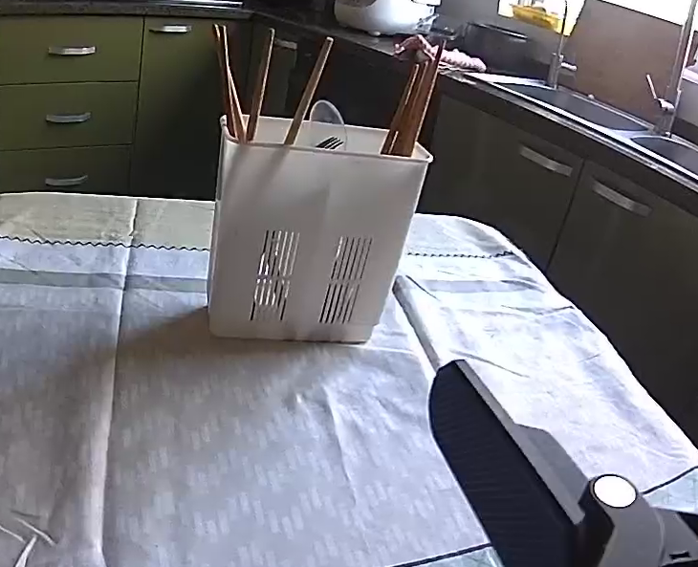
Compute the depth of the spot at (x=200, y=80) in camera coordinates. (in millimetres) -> 1821 millimetres.
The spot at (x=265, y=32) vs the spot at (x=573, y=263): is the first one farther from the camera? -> Yes.
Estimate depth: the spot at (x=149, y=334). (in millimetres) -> 415 millimetres.
